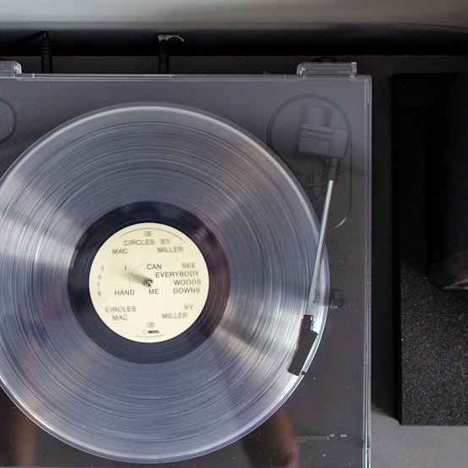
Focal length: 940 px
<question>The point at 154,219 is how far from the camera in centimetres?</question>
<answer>78.8</answer>
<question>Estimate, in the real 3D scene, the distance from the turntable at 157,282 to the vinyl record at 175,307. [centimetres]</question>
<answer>2.6</answer>
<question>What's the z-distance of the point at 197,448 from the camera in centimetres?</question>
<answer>78.4</answer>
